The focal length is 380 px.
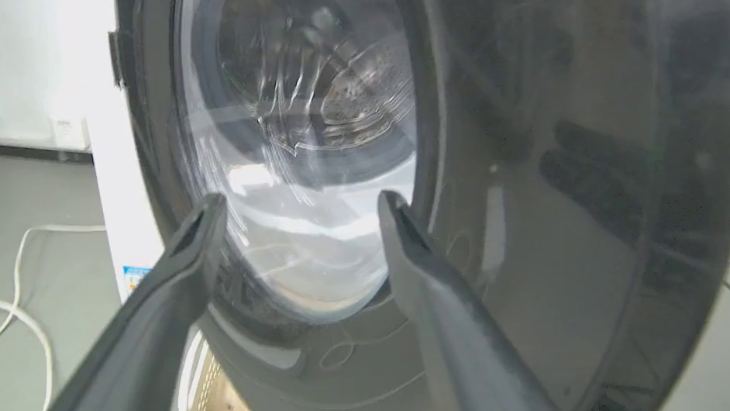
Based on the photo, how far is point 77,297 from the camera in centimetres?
65.6

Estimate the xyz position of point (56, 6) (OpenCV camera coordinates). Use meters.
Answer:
(-0.762, -0.494, 0.799)

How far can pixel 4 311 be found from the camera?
0.60 metres

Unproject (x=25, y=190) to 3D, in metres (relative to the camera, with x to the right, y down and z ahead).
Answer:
(-0.913, -0.036, 0.892)

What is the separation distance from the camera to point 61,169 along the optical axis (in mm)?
997

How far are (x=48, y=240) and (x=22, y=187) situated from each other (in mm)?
292

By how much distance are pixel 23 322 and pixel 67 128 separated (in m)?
0.61

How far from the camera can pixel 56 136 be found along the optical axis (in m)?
0.96

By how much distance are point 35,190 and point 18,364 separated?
22.76 inches

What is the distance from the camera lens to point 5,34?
0.82m

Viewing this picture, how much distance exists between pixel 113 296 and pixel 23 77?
72.6cm

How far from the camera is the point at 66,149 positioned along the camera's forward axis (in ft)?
3.28

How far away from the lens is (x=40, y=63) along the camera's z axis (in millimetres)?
870

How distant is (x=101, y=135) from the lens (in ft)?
1.44

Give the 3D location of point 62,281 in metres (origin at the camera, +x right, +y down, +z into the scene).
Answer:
(-0.599, 0.156, 0.678)

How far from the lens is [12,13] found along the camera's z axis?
0.79m
